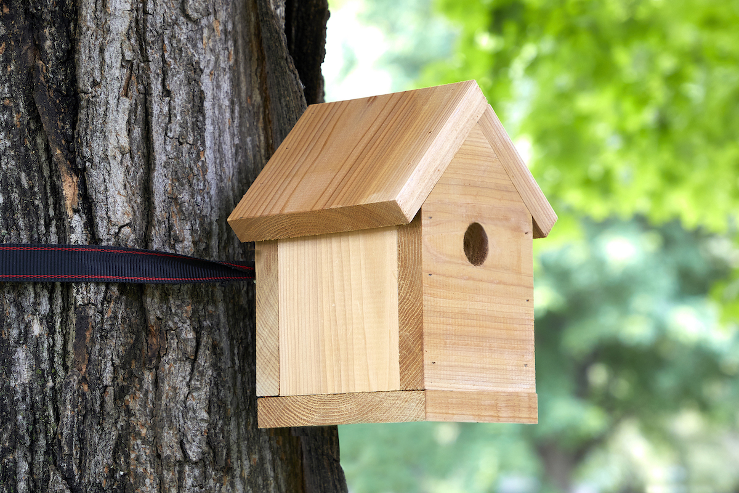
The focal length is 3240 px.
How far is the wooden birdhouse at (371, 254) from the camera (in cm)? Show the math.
Edges: (391, 93), (391, 422)
True size: about 23.8 cm
Size in pixels = 422 - 93 = 329 px
Distance from the camera = focal length * true size / size in pixels = 3240 * 23.8 / 329 = 234.4 cm
